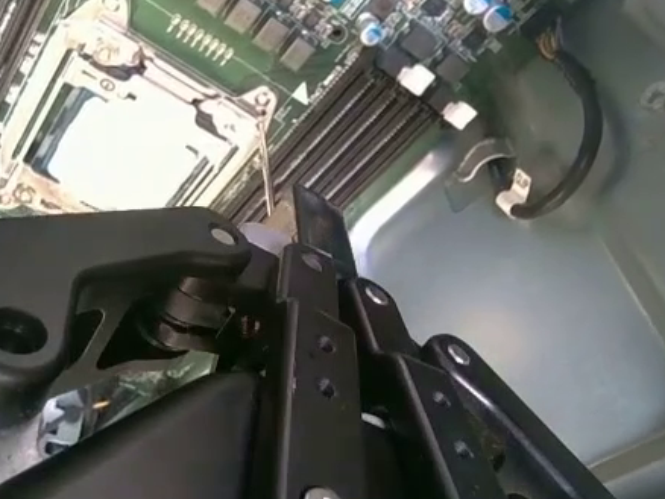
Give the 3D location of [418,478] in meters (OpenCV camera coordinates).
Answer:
(0.011, 0.030, 0.080)

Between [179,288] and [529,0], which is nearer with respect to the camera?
[179,288]

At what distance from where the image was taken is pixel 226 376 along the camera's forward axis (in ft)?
0.276

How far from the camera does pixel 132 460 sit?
64mm

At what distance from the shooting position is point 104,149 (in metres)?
0.201

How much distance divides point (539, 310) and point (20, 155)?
0.177m

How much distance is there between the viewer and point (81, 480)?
5.9 cm

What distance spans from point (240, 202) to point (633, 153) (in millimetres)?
135

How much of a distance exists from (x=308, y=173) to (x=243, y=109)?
3.8 centimetres

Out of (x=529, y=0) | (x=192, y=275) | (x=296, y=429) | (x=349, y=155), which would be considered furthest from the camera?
(x=349, y=155)

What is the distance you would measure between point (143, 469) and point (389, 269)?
16.8 cm

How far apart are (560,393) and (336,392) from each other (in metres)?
0.091

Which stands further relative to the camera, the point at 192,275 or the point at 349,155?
the point at 349,155

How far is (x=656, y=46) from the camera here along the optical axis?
13.4cm

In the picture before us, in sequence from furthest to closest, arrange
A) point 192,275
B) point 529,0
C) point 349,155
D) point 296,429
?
1. point 349,155
2. point 529,0
3. point 192,275
4. point 296,429

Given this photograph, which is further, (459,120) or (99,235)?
(459,120)

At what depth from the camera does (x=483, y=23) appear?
18.3 cm

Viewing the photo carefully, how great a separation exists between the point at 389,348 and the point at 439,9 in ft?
0.409

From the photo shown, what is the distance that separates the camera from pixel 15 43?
0.178 m

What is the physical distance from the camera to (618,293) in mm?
150

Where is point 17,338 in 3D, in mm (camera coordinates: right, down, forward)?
(-37, 11, 68)

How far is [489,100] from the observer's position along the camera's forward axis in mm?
210

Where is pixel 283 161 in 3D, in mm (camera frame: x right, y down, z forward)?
(-18, -32, 220)
